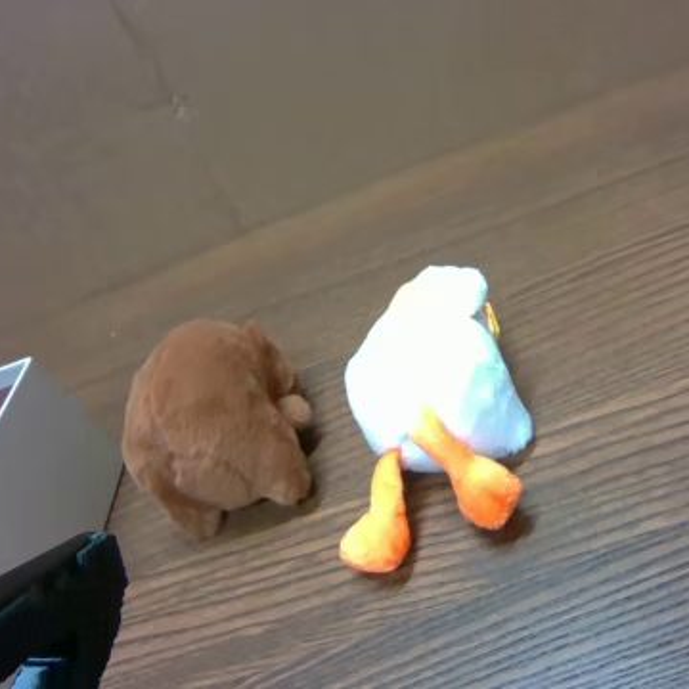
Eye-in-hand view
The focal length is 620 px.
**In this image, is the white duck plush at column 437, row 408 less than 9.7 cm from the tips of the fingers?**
No.

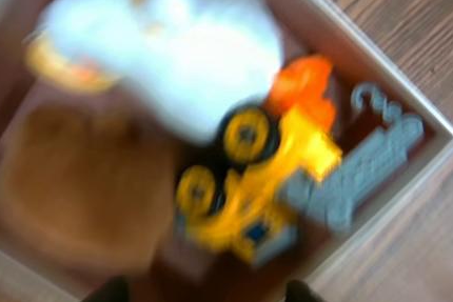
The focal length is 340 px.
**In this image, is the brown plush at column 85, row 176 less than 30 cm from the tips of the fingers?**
Yes.

